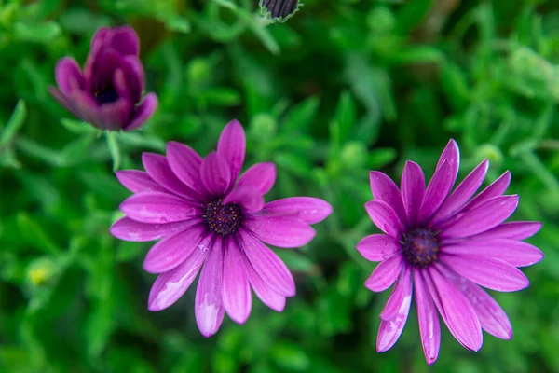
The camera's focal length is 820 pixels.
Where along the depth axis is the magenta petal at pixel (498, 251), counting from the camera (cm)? It's 22.5 cm away.
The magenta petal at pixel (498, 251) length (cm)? Best guess, 2.7 cm.
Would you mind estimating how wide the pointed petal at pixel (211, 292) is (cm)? About 0.7 cm, judging by the image.
